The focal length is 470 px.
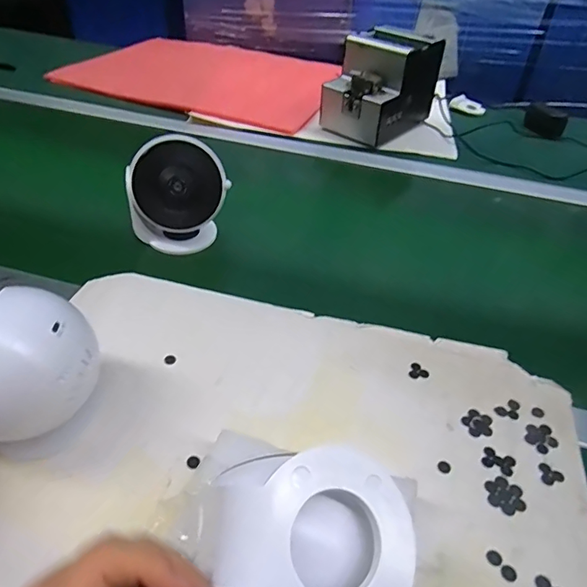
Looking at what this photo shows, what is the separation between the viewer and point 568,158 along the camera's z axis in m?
0.84

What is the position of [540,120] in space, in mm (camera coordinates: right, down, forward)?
(474, -332, 908)

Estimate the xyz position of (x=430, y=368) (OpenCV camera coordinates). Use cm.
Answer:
(13.0, 7.2, 45.2)

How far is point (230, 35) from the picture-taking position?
116.0 cm

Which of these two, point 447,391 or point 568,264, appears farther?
point 568,264

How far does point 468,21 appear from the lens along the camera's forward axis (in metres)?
1.02

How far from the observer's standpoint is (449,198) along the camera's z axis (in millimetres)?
1179

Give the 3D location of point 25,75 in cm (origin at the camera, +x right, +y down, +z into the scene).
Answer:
(-56.7, -46.1, 100.1)

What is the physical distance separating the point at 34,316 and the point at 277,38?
1.06 meters

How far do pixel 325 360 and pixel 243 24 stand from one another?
1.01 metres

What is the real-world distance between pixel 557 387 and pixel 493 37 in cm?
89.6

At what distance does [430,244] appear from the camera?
122.8 centimetres

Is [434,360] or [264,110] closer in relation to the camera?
[434,360]

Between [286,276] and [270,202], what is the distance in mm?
206

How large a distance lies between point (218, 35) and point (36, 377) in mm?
1100

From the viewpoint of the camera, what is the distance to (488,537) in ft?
1.12

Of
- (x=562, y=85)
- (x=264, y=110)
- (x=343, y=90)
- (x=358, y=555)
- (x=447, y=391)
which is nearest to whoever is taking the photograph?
(x=358, y=555)

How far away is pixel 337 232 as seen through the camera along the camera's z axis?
49.39 inches

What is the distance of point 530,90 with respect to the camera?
1.09 m

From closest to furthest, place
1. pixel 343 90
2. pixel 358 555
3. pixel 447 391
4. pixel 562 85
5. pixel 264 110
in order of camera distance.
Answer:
1. pixel 358 555
2. pixel 447 391
3. pixel 343 90
4. pixel 264 110
5. pixel 562 85

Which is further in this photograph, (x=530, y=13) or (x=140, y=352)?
(x=530, y=13)

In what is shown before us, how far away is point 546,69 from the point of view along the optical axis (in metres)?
1.05

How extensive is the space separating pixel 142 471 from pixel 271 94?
0.81m
